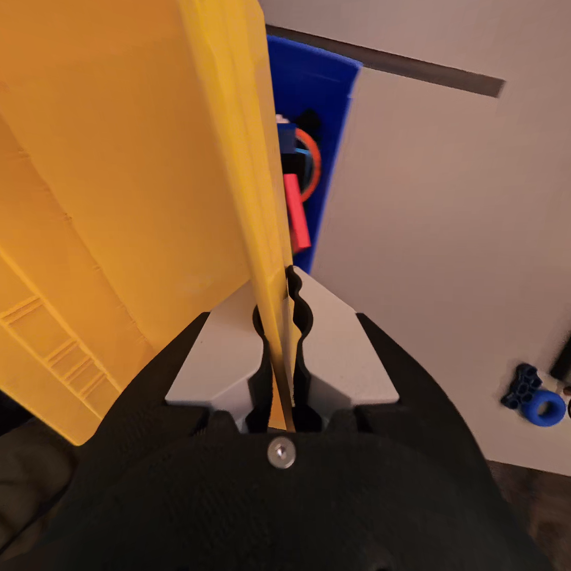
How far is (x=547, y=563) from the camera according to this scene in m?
0.04

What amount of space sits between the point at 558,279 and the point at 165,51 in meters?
0.59

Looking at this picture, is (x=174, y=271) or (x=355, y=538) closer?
(x=355, y=538)

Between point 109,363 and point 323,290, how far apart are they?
243 millimetres

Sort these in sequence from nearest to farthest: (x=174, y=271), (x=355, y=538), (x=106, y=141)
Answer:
(x=355, y=538) < (x=106, y=141) < (x=174, y=271)

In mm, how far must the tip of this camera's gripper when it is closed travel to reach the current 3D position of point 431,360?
391

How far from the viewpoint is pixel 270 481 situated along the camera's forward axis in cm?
4.6

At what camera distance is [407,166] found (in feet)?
1.18

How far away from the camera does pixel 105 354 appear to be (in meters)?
0.23

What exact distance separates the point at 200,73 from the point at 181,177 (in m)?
0.12

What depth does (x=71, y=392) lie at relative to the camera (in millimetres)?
209

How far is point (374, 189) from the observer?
0.37m

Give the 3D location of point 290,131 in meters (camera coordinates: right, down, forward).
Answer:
(0.005, -0.173, 0.268)

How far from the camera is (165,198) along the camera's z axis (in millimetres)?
167

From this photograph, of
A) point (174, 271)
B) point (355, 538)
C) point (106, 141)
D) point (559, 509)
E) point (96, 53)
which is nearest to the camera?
point (355, 538)

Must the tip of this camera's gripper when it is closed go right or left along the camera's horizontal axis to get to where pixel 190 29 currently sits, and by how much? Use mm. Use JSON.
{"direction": "left", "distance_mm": 18}

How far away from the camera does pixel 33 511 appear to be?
353mm

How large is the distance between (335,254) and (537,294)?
0.35 m

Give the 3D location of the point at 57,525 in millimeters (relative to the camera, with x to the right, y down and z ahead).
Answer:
(-42, 44, 44)

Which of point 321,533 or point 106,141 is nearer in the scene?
point 321,533

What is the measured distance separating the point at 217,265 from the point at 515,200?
46.3 cm

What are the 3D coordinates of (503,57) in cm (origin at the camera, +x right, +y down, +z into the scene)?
(30.8, -32.1, 33.8)

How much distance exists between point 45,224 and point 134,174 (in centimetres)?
8.6

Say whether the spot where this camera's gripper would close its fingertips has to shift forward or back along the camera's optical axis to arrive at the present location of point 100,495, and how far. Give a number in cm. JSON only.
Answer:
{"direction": "back", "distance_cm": 10.6}

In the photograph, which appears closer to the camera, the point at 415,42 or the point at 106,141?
the point at 106,141

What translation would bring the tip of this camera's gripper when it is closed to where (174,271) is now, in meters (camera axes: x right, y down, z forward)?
(-0.091, 0.002, 0.047)

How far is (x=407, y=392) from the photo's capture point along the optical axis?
0.07m
